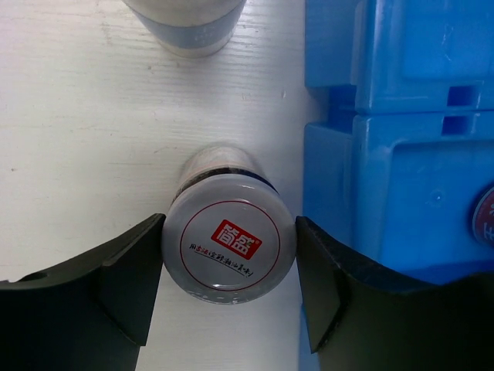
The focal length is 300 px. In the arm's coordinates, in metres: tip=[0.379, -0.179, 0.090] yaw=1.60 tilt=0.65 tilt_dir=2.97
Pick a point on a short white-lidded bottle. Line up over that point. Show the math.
Short white-lidded bottle: at (228, 241)
Spot straight below the gripper: (230, 222)
Gap right in the picture ~ -0.003 m
Gap up in the picture ~ -0.002 m
Picture right, in the arm's axes = (cos(yaw), sin(yaw)) = (cos(1.60), sin(1.60)) = (-0.029, 1.000)
Picture up, in the arm's axes = (-sin(yaw), cos(yaw)) = (-1.000, -0.029)
Move = gap right * picture right + gap up * picture up = -0.003 * (-0.029, 1.000) + (-0.002) * (-1.000, -0.029) = (0.002, -0.003) m
New position = tip + move = (0.379, -0.179) + (0.002, -0.003) = (0.381, -0.182) m
Length of the move = sqrt(0.002**2 + (-0.003)**2) = 0.004 m
Lined up before moving (within 0.02 m)? 0.004 < 0.02, so yes
